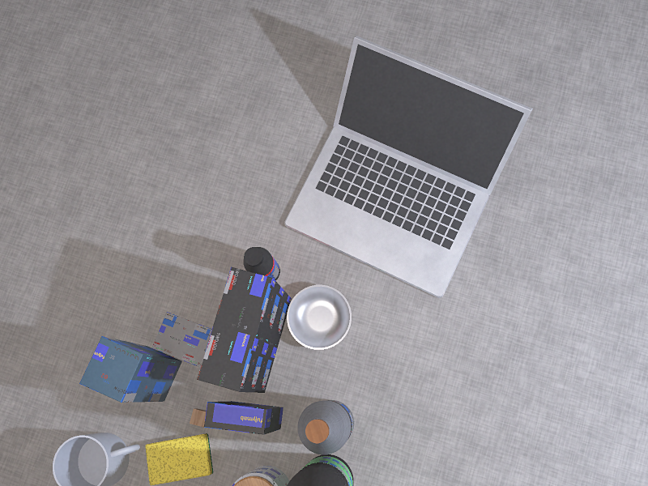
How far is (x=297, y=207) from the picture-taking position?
1288 millimetres

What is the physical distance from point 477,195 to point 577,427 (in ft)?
1.393

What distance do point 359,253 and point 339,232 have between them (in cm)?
5.0

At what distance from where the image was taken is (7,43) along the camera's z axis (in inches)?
55.75

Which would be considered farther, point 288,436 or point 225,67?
point 225,67

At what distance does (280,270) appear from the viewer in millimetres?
1278

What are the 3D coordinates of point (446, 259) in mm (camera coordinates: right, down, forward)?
(214, 29, 1248)

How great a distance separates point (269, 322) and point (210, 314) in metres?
0.202

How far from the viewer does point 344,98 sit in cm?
126.3

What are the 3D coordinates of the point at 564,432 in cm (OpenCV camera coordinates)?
(39.8, 31.3, 118.5)

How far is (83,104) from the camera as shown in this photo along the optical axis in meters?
1.376

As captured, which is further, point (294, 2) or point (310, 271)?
point (294, 2)

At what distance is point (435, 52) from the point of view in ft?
4.408

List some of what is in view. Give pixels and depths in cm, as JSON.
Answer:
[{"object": "bottle", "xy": [326, 426], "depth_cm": 92.3}]

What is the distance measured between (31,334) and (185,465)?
0.371 meters

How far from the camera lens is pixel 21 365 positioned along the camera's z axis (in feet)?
4.192

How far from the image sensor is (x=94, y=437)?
115.0cm

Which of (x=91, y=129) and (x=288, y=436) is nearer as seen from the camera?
(x=288, y=436)
